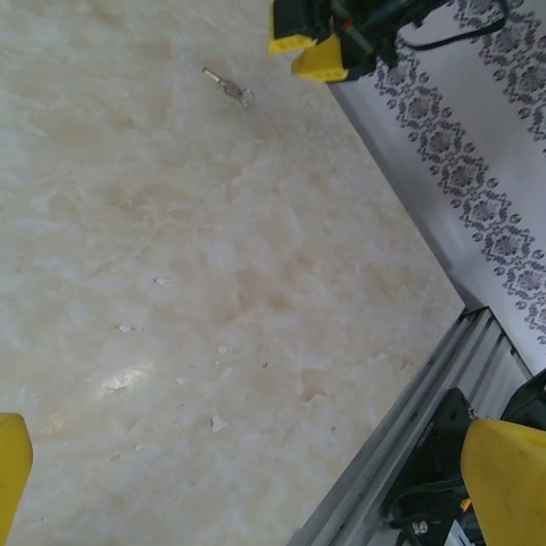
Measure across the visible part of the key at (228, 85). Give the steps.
True span ≈ 6.8 cm
Edges: (204, 68), (253, 103)
Apparent span = √((253 - 204)² + (103 - 68)²) = 60 px
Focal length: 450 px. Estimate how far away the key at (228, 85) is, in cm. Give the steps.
Depth = focal length · true span / apparent span = 450 · 6.8 / 60 = 51.0 cm
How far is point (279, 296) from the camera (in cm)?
42.2
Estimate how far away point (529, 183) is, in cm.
59.9
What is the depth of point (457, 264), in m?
0.690
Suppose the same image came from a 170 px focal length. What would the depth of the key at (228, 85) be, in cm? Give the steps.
Depth = focal length · true span / apparent span = 170 · 6.8 / 60 = 19.3 cm
